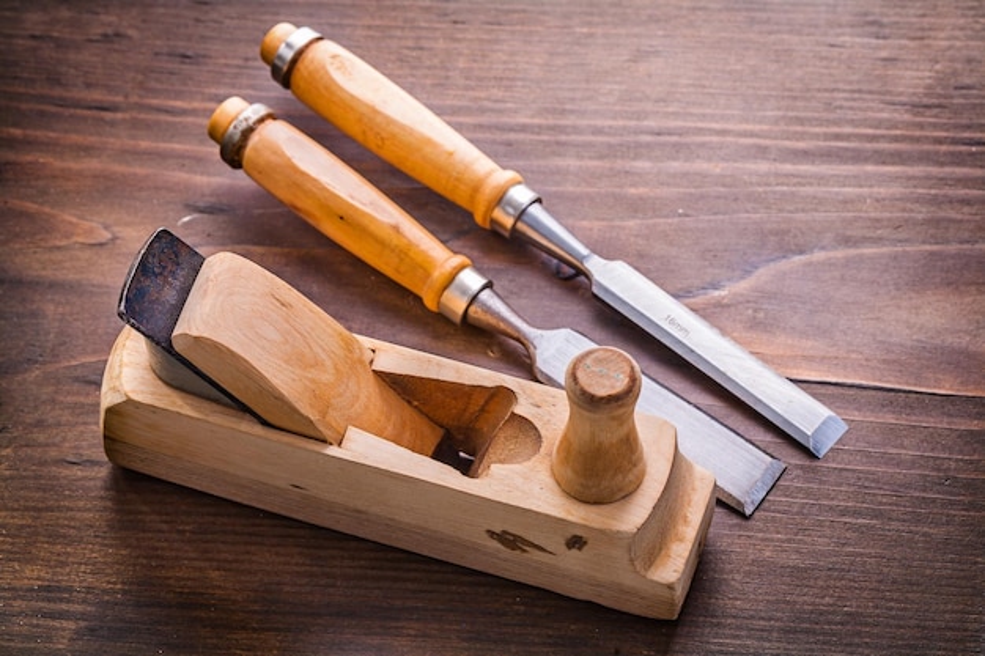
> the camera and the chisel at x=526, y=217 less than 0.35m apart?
no
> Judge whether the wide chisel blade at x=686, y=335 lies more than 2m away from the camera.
no
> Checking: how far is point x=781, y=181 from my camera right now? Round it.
0.77m
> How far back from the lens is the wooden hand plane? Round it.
0.67m
